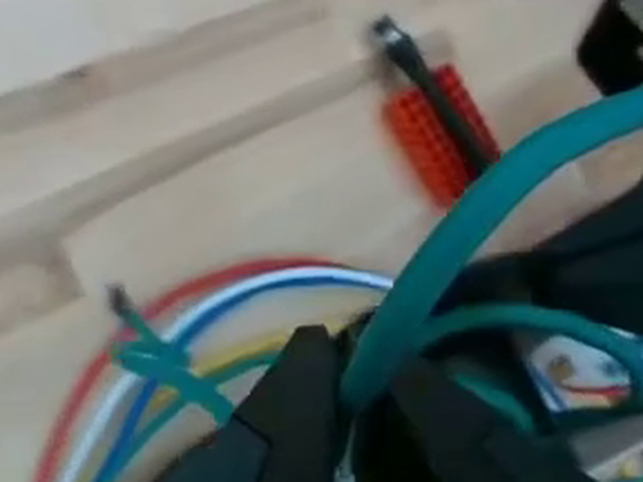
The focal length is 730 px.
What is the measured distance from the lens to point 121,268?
29.8 centimetres

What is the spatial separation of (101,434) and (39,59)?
15.5cm

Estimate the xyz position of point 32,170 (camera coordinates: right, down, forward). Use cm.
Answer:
(-11.7, -2.8, 28.2)

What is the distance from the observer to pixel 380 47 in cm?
38.0

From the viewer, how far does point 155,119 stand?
31.1cm

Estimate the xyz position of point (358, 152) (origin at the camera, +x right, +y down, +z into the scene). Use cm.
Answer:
(1.8, -4.5, 36.8)

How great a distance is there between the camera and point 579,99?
18.01 inches

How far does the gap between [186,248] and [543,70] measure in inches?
9.99

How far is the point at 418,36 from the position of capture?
0.395 meters

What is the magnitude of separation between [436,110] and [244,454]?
0.328 m

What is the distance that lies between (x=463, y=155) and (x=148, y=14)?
0.173 meters

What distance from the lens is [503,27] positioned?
1.409 feet

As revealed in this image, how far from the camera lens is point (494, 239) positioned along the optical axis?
0.410 m

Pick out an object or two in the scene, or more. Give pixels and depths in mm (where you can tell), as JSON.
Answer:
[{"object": "cord", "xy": [577, 132]}, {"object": "small red ridged block", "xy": [436, 137], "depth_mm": 379}]

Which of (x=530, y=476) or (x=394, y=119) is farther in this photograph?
(x=394, y=119)

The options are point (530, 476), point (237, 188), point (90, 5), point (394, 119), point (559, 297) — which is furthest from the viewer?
point (394, 119)

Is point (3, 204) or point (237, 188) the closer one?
point (3, 204)

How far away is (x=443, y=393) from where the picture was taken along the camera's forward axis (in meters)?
0.079
